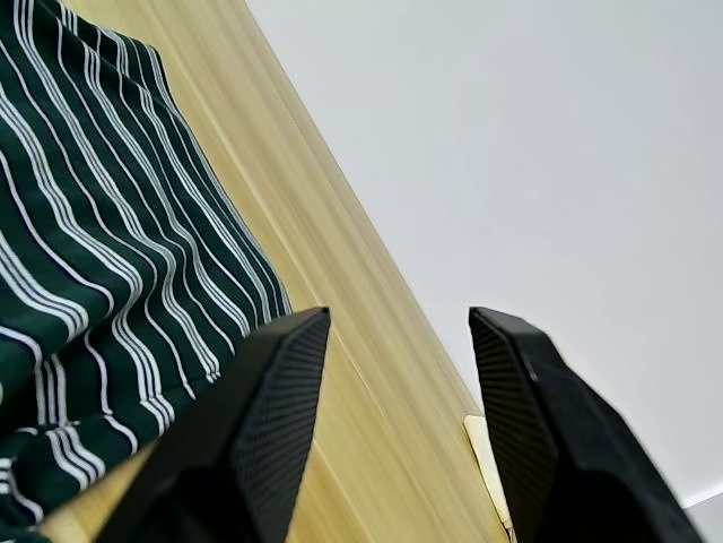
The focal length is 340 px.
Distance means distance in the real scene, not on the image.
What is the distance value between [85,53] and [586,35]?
2.247 ft

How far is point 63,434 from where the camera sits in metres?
0.126

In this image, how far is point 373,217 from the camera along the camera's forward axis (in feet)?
2.173

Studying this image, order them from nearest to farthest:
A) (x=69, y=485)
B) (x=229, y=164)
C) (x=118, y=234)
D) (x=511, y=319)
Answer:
(x=511, y=319) < (x=69, y=485) < (x=118, y=234) < (x=229, y=164)

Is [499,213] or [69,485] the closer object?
[69,485]

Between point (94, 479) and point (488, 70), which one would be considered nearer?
point (94, 479)

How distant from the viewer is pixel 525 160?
59.7 cm

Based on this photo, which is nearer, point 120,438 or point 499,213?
point 120,438

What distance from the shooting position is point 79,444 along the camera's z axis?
12.9cm

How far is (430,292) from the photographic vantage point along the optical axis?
0.662 m

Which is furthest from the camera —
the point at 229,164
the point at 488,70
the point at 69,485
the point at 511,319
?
the point at 488,70

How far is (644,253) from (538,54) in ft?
1.246

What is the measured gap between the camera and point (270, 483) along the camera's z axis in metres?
0.060

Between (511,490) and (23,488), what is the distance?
0.505ft

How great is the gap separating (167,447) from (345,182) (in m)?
0.639

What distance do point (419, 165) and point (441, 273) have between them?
0.663 ft

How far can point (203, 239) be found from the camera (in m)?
0.242

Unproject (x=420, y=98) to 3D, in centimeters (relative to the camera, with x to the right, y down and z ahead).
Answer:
(9.2, -33.8, 61.0)

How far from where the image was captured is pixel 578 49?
1.828 ft

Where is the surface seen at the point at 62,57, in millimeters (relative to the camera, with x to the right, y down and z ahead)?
(-181, -138, 198)

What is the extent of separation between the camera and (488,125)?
598 millimetres

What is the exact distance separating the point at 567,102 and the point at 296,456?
0.700m

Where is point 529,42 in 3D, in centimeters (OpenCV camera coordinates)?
(26.6, -41.0, 56.8)
